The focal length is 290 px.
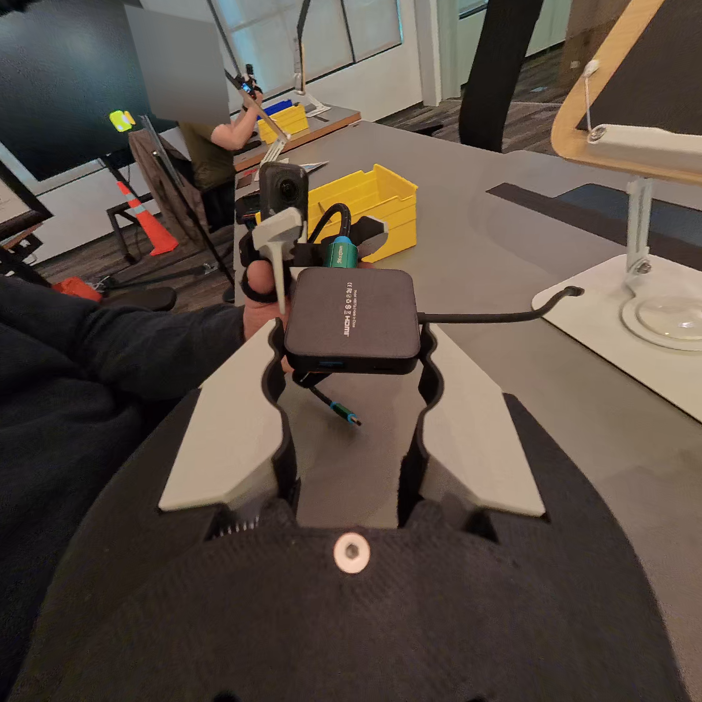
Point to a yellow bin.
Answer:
(372,205)

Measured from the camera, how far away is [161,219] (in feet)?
13.241

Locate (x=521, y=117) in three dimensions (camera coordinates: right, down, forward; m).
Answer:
(1.705, -2.333, 2.938)

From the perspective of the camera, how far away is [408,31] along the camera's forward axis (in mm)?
3985

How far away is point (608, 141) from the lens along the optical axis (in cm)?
23.6

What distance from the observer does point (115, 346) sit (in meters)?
0.355

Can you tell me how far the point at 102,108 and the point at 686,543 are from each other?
4.166 m

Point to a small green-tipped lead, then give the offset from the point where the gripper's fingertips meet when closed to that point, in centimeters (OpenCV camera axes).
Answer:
(343,416), offset (-0.8, 8.6, 16.8)

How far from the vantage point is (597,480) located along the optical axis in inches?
9.20

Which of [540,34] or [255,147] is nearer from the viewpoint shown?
[255,147]

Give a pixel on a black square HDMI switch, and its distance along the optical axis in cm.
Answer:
(351, 319), 13.6 cm

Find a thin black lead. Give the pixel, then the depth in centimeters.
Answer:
[494,317], 19.1 centimeters

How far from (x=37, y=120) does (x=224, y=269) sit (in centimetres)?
246.2

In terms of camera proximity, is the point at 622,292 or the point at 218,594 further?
the point at 622,292

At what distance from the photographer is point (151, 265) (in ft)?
10.170

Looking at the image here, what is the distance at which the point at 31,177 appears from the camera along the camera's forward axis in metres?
3.569

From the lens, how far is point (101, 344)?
35.6cm

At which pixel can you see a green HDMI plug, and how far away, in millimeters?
[340, 253], 172 millimeters

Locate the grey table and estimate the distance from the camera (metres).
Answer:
(578, 417), 0.270 metres

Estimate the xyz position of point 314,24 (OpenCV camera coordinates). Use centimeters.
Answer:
(-46.0, -413.5, 372.8)

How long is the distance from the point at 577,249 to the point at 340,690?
538 mm

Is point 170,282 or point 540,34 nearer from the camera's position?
point 170,282

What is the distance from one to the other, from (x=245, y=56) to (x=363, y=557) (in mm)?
5421
